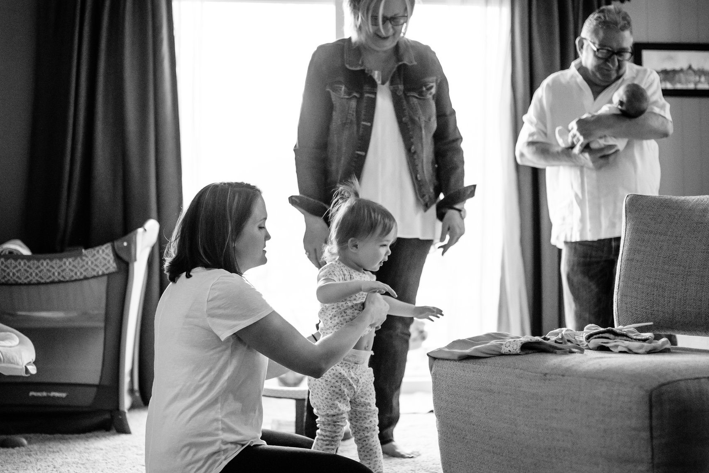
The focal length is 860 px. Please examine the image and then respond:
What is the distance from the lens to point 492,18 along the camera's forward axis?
4048 millimetres

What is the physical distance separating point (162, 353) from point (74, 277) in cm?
134

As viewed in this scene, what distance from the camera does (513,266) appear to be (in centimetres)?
392

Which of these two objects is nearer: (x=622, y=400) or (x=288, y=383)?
(x=622, y=400)

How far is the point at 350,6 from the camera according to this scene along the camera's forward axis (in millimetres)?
2349

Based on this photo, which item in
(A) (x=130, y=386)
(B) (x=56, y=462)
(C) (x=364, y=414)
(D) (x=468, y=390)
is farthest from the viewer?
(A) (x=130, y=386)

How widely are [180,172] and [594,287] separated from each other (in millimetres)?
1995

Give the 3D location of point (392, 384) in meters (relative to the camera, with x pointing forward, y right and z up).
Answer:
(2.41, 0.11, -0.41)

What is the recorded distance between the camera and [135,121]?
379 cm

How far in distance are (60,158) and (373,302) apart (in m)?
2.42

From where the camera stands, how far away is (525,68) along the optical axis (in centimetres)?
398

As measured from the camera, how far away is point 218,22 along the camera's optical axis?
406 cm

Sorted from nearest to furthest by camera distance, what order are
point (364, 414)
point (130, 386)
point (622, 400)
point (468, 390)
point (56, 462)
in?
1. point (622, 400)
2. point (468, 390)
3. point (364, 414)
4. point (56, 462)
5. point (130, 386)

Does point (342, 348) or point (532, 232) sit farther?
point (532, 232)

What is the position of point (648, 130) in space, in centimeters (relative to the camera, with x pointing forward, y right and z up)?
(250, 85, 31)

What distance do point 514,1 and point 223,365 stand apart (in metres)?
2.87

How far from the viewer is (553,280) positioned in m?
3.93

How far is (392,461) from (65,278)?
4.31 feet

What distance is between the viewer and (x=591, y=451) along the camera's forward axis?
1384mm

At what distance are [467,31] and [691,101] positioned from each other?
1.15 metres

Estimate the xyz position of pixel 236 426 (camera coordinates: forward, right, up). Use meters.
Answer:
(1.71, -0.23, -0.38)

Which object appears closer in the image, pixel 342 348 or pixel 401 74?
pixel 342 348

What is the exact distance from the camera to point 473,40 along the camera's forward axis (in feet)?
13.4
